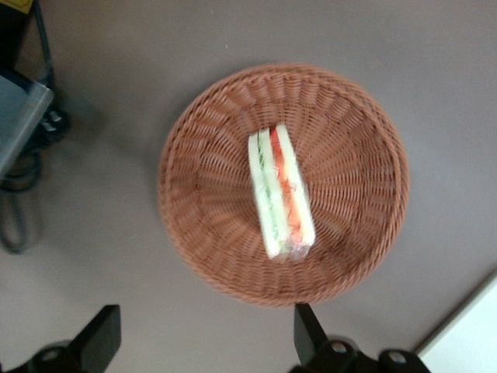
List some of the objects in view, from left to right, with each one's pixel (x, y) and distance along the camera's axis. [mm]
wrapped sandwich: [287, 228]; 294 mm
brown wicker basket: [352, 157]; 375 mm

